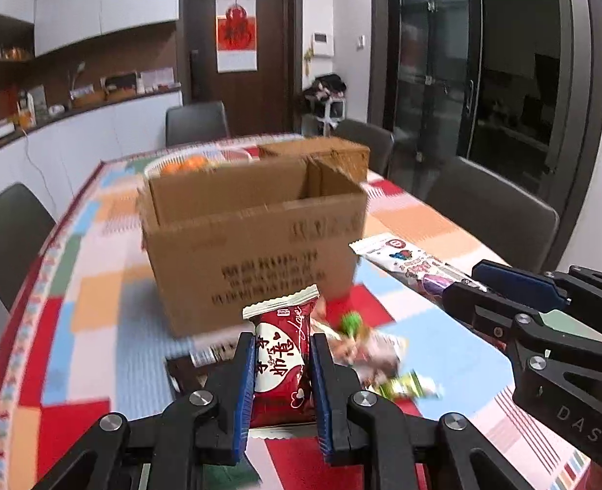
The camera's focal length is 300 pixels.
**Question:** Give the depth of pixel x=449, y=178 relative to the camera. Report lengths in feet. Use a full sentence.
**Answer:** From the lens, pixel x=449, y=178 is about 2.4 feet away.

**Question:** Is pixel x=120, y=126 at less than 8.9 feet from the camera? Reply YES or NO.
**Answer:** YES

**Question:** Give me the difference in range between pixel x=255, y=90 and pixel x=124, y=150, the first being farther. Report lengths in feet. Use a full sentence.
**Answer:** The distance from the camera to pixel x=255, y=90 minus the distance to pixel x=124, y=150 comes out to 2.0 feet.

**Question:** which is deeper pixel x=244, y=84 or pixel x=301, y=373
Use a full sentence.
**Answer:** In this photo, of pixel x=244, y=84 and pixel x=301, y=373, the more distant one is pixel x=244, y=84.

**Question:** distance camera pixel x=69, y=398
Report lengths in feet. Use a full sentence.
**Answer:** In this image, the depth of pixel x=69, y=398 is roughly 0.7 feet.

